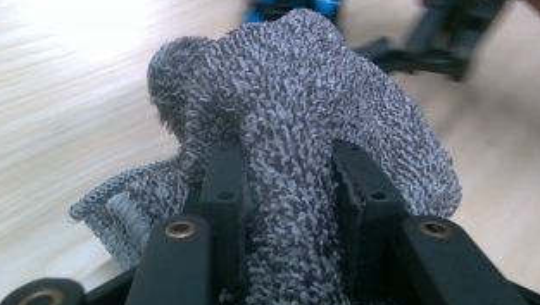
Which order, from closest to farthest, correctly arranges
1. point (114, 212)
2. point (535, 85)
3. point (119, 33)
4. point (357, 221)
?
point (357, 221) → point (114, 212) → point (119, 33) → point (535, 85)

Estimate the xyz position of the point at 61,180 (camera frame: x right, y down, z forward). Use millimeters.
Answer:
(-99, 13, 172)

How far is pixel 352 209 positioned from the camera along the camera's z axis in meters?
0.073

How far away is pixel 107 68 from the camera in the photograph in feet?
0.699

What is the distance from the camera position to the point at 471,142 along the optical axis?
0.839 ft

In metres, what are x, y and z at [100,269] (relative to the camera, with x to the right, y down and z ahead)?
(-0.072, 0.050, 0.156)

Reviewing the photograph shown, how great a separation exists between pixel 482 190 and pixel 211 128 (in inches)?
8.01

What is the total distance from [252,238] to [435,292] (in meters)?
0.035

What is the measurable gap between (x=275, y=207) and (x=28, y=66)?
19.3 cm

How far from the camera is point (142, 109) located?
0.670 feet

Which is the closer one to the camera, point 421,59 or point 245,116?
point 245,116

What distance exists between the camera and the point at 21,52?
0.204 metres

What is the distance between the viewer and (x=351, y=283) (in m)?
0.076

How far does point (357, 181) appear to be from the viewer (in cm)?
7.6

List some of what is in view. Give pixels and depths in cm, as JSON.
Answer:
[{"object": "bunched-up grey knit cloth", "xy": [297, 121], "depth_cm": 8.8}]

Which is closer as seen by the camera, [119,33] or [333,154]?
[333,154]

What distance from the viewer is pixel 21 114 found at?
18.4 centimetres

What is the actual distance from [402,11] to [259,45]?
0.270m
